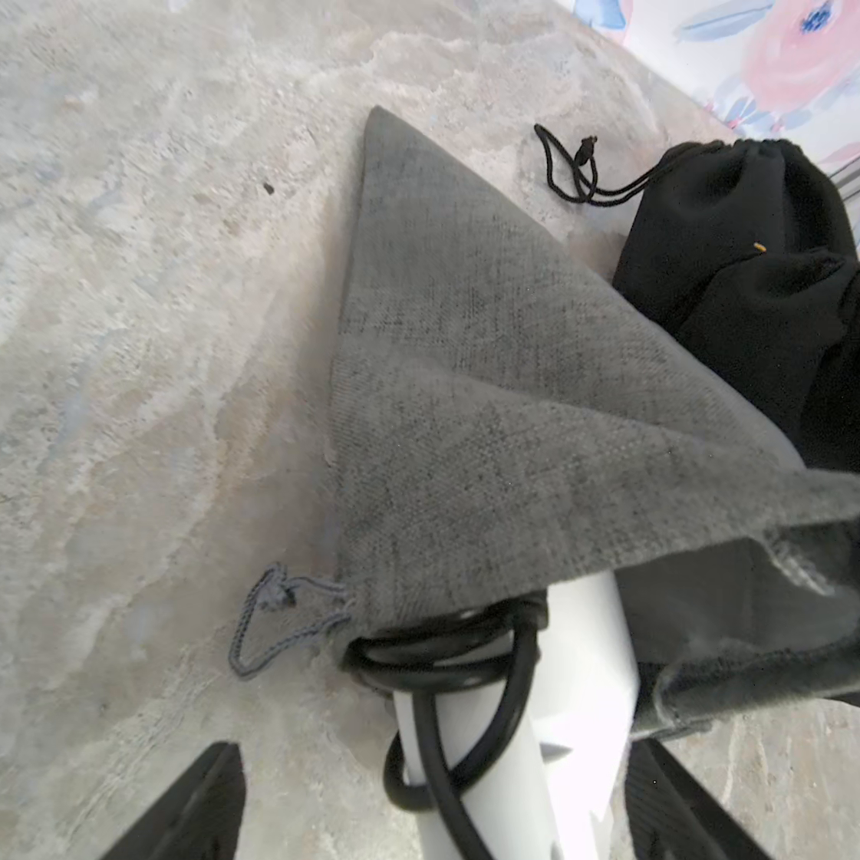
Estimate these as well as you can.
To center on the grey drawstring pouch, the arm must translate right.
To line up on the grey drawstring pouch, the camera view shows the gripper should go up.
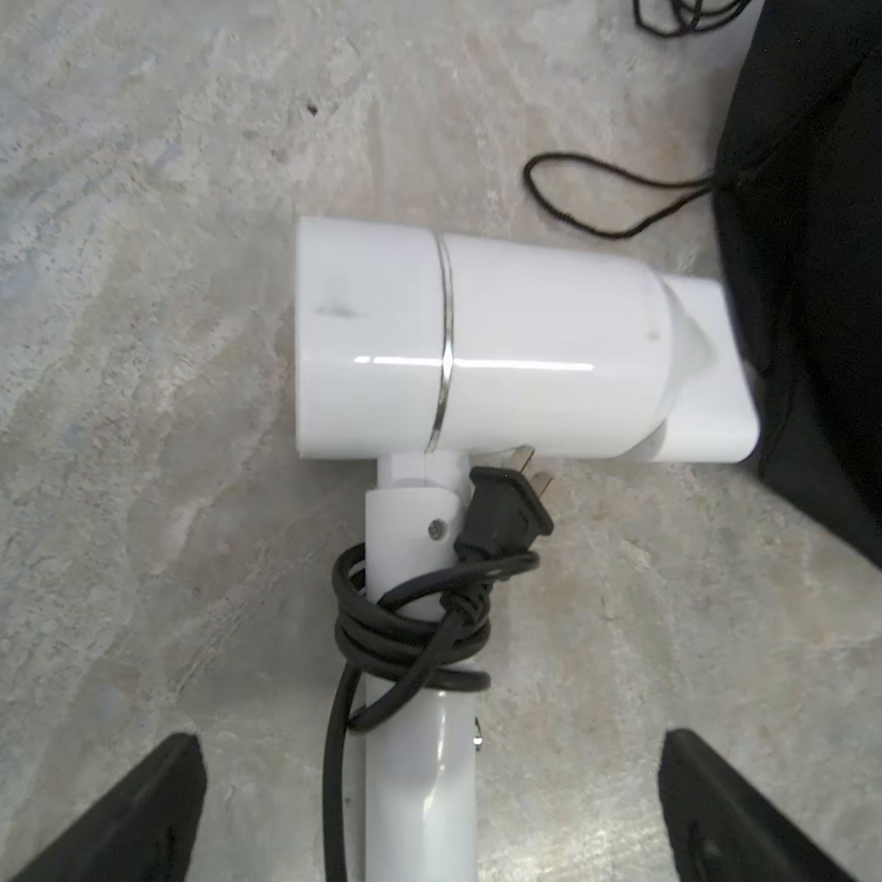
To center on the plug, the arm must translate right.
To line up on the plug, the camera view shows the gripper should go up.
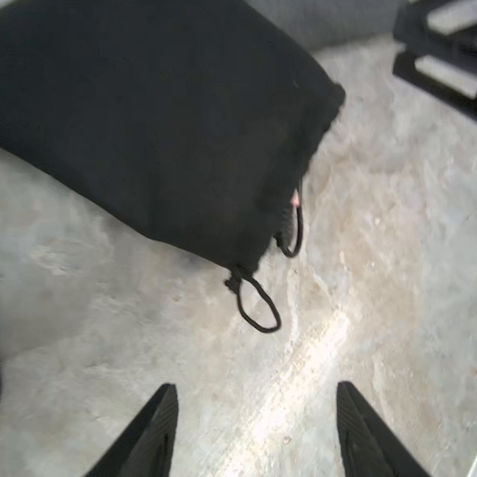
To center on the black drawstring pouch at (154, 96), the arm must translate left.
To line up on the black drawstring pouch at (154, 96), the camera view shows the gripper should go up.
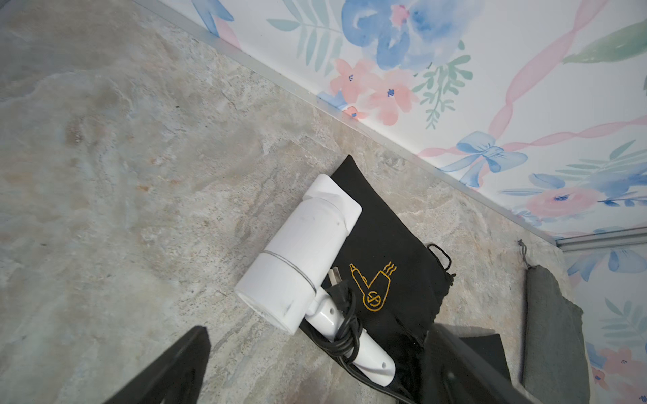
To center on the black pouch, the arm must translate right.
